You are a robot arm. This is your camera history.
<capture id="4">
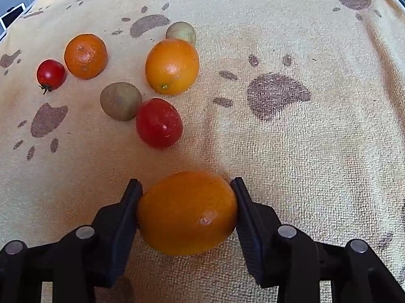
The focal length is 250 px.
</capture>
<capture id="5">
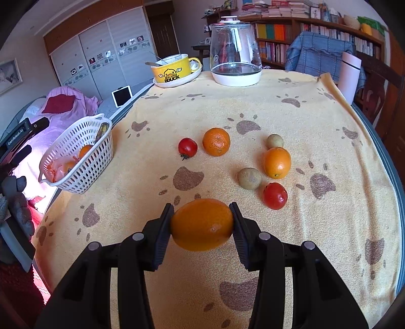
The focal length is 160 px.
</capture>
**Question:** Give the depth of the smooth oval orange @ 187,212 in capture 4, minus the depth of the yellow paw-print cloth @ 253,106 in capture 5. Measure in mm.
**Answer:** -204 mm.

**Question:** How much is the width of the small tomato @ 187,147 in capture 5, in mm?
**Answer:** 28 mm.

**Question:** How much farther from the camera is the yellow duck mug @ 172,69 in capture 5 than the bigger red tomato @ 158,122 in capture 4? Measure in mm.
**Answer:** 277 mm.

